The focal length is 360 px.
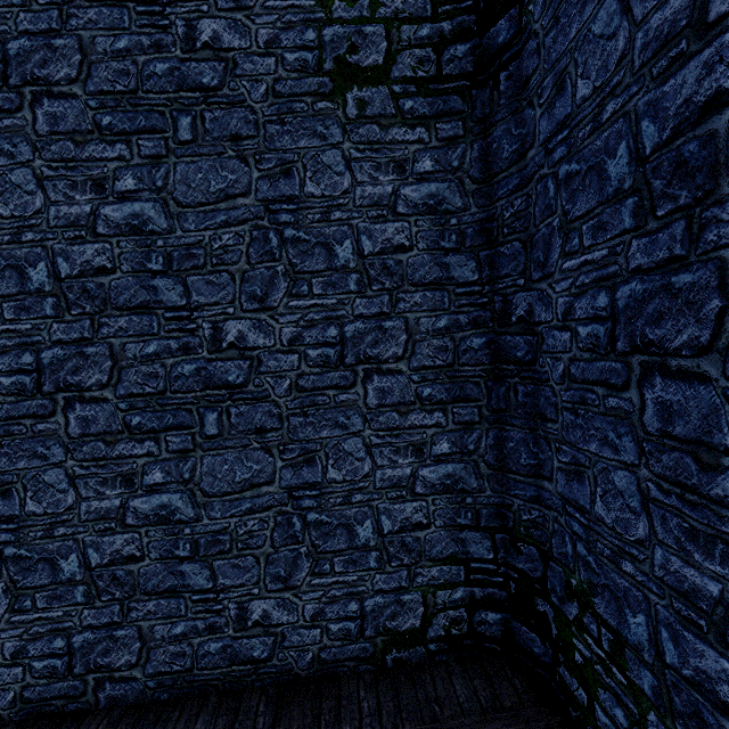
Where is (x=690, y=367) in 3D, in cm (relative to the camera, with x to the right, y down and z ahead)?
(201, 2, 224)

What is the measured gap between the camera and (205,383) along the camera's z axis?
4.37 m

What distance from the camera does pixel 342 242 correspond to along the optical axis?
4.43 metres

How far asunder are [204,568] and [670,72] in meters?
6.17

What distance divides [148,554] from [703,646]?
521 cm

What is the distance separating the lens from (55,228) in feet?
13.7

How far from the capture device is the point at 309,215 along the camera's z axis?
439cm

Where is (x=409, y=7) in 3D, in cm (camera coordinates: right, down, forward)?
(54, -430, 439)

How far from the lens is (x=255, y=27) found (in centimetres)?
426

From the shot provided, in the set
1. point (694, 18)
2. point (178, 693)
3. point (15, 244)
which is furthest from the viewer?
point (178, 693)

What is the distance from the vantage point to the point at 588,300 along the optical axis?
311 cm

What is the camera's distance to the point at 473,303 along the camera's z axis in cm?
451

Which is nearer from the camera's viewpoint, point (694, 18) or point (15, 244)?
point (694, 18)

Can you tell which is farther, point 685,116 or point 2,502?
point 2,502

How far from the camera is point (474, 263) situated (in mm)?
4477

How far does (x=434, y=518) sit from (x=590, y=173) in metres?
4.03

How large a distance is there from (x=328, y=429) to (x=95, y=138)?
4.31m

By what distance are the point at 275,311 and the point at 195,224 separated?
1359 millimetres

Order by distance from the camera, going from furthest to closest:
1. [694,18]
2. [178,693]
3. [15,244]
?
1. [178,693]
2. [15,244]
3. [694,18]

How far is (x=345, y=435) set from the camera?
4.53m

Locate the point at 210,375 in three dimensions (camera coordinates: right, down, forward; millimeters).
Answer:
(-1851, 130, 4371)

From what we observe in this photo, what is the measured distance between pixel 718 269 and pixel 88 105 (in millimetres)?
6045
